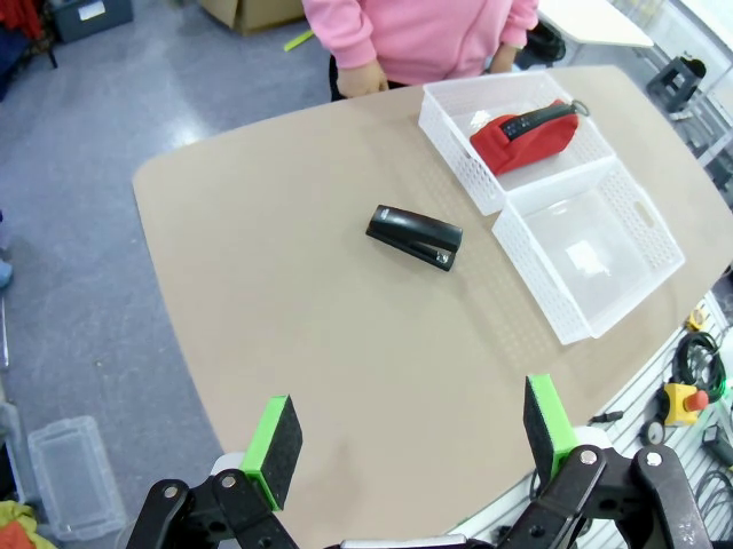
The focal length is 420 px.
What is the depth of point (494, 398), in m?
0.475
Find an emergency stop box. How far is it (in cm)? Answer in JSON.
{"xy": [684, 402], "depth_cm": 60.7}
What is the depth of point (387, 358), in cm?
47.4
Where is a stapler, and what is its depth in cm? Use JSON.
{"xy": [415, 237], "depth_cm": 50.0}
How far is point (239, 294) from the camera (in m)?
0.474
